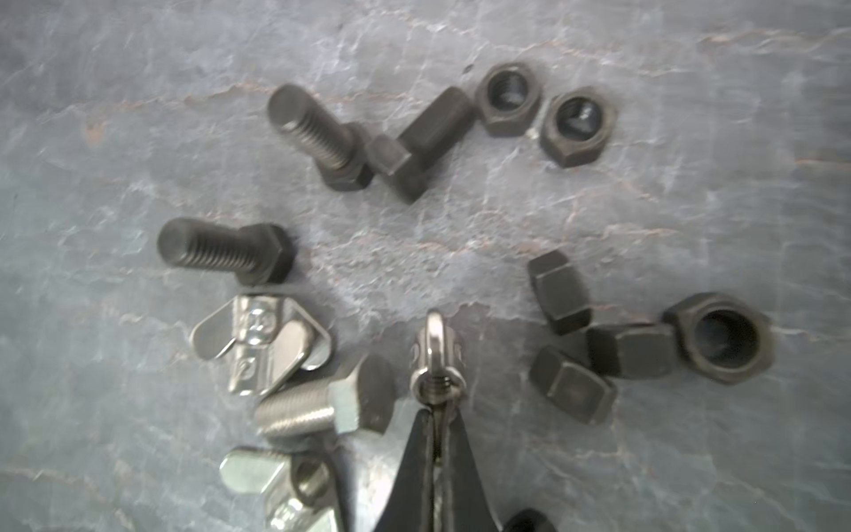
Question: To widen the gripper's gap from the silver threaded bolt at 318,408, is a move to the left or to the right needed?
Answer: right

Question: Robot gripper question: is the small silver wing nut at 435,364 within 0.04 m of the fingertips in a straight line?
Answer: yes

